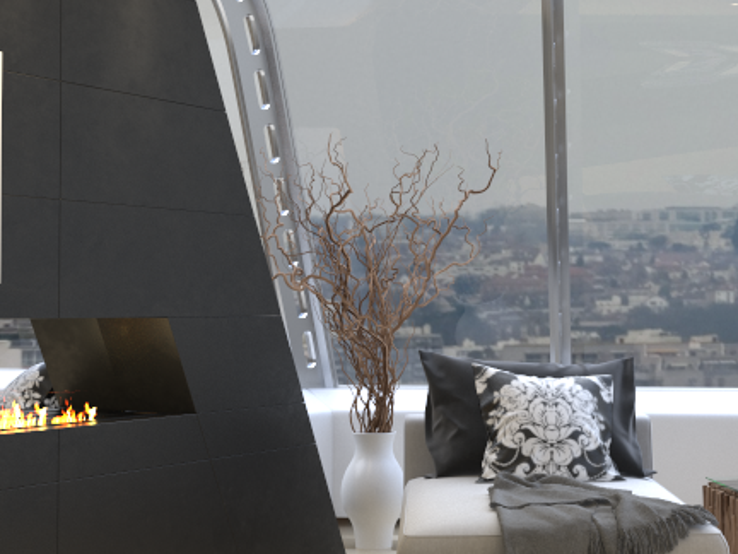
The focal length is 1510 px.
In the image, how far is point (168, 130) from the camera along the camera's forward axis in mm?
6206

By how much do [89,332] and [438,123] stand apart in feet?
8.74

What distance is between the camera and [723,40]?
308 inches

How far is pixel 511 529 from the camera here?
519cm

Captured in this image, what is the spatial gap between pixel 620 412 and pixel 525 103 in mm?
2077

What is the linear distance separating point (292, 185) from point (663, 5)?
2.27 m

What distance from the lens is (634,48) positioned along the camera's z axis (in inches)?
312

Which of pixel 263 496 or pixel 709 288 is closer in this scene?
pixel 263 496

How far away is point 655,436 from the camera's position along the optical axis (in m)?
7.90

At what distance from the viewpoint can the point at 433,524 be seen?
17.6 ft

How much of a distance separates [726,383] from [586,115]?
5.59 ft

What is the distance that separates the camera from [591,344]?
8438mm

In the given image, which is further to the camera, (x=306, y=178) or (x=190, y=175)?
(x=306, y=178)

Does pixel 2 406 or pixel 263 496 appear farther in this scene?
pixel 263 496

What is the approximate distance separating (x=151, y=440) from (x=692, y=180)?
346 cm

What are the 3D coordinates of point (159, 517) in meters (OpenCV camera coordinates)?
(-0.83, 0.96, 6.14)

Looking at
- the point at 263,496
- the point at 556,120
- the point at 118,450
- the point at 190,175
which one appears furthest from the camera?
the point at 556,120

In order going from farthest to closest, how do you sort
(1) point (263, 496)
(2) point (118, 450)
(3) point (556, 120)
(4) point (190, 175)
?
(3) point (556, 120), (1) point (263, 496), (4) point (190, 175), (2) point (118, 450)

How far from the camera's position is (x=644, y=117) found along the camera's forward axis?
8.02 m

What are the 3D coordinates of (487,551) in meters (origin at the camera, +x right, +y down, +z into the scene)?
(0.41, 0.95, 5.23)

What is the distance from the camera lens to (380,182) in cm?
843

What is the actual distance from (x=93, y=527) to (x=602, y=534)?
1.94 m

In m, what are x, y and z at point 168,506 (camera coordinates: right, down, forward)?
(-0.80, 0.92, 6.19)
